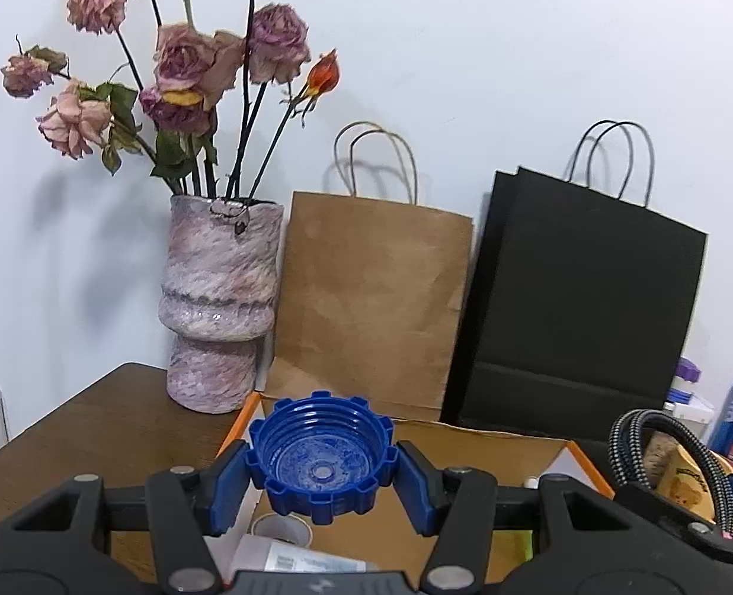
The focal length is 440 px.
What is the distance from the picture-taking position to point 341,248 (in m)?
0.48

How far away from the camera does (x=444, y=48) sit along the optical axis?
480mm

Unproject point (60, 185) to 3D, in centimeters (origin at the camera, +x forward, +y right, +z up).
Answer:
(54.3, -45.9, 18.5)

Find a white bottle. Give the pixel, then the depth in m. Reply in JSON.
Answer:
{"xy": [302, 560], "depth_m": 0.209}

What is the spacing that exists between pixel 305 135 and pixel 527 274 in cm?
30.4

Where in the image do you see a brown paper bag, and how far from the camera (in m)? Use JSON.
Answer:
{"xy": [373, 302], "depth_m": 0.479}

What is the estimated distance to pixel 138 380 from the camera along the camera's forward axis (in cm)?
50.5

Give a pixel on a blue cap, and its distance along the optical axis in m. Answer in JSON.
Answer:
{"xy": [321, 459], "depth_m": 0.149}

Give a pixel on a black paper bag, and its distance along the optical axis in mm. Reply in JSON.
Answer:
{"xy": [575, 314], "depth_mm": 422}

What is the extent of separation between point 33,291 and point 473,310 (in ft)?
2.20

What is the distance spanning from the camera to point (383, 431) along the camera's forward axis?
14.6 centimetres

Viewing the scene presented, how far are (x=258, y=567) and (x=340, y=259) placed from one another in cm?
34.3

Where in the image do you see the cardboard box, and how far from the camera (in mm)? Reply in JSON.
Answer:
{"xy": [578, 462], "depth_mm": 380}

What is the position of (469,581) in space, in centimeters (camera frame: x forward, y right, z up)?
(5.6, 1.7, -4.2)

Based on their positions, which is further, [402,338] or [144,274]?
[144,274]

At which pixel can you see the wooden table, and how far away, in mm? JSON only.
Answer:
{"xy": [89, 427], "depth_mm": 382}

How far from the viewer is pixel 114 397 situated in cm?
45.1

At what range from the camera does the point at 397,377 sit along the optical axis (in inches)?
18.89

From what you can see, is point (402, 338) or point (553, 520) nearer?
point (553, 520)

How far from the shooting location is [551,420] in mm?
438

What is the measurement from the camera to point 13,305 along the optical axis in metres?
0.59

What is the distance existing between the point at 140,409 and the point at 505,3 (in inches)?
26.50

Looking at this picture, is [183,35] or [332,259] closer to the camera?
[183,35]
